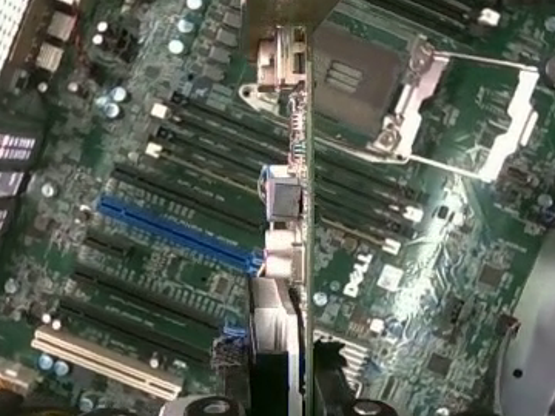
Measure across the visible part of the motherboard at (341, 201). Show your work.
True size ≈ 30.0 cm
Edges: (25, 94), (531, 266)
Apparent size = √((531 - 25)² + (266 - 94)²) = 534 px
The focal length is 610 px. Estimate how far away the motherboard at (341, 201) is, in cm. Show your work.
Depth = focal length · true size / apparent size = 610 · 30.0 / 534 = 34.3 cm
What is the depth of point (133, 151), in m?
0.34
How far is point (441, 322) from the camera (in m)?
0.35
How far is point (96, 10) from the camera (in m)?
0.34
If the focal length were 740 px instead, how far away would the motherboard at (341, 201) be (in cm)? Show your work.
Depth = focal length · true size / apparent size = 740 · 30.0 / 534 = 41.6 cm
